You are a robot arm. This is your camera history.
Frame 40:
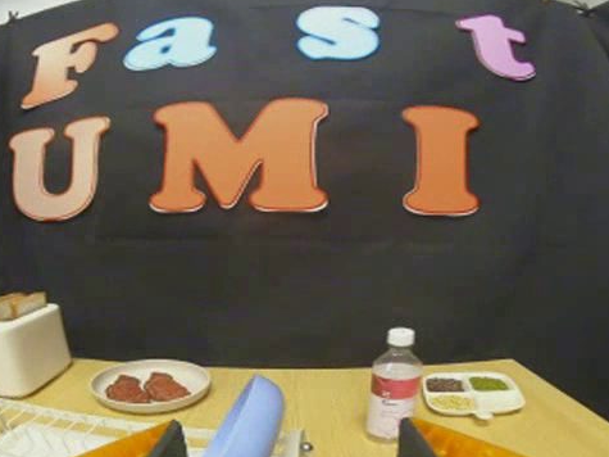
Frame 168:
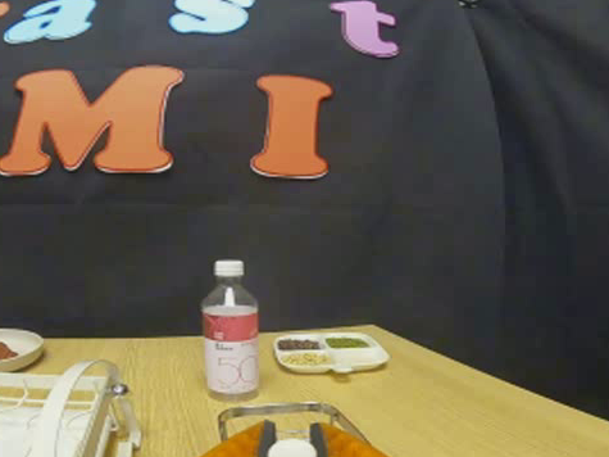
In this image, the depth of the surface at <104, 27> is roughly 70.9 cm.
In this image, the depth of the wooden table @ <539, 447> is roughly 30.0 cm.
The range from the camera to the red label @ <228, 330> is 41.8 cm.
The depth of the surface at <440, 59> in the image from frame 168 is 92.1 cm.
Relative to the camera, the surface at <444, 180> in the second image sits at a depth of 90.5 cm.
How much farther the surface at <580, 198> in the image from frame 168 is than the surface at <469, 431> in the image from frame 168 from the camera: 41.7 cm.
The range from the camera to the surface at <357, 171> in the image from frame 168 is 85.1 cm.
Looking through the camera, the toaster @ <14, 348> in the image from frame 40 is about 52.2 cm away.
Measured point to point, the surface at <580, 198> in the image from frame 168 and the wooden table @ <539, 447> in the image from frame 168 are 67.0 cm apart.
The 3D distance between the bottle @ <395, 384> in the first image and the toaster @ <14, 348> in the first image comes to 57.0 cm.
